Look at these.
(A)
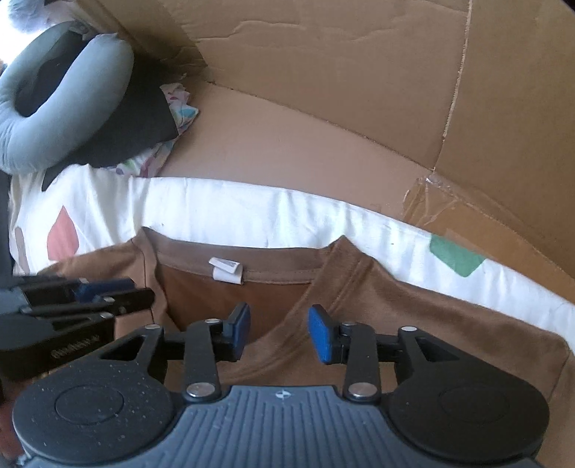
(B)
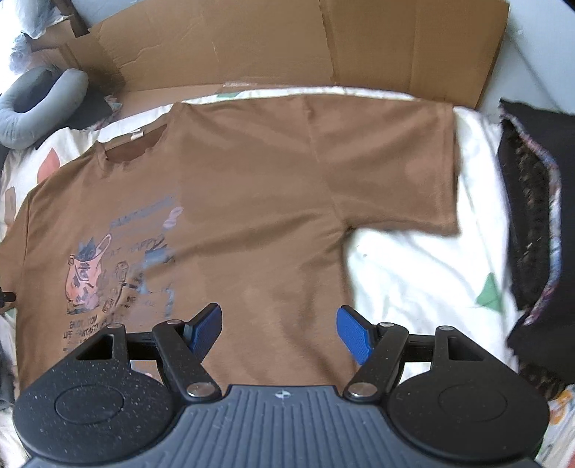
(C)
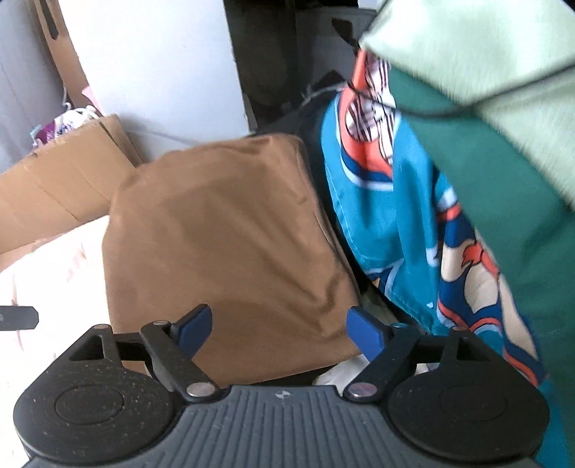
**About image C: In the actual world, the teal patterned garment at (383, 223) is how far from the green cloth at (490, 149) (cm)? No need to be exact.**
approximately 16 cm

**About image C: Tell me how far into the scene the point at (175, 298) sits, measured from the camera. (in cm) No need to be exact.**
approximately 24 cm

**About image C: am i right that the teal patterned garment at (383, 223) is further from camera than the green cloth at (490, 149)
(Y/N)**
Y

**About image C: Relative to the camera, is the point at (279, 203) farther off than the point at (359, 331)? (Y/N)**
Y

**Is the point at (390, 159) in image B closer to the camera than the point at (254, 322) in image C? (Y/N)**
N

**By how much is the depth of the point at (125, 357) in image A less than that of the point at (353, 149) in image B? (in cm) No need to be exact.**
25 cm

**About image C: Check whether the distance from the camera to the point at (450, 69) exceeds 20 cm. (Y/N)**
N

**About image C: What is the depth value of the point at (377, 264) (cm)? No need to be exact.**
approximately 27 cm

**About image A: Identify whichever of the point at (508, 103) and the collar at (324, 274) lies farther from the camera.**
the collar at (324, 274)

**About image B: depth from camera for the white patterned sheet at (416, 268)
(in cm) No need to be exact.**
approximately 26 cm

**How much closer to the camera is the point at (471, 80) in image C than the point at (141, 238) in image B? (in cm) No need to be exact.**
24 cm

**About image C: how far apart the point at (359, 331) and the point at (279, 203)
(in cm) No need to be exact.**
approximately 22 cm

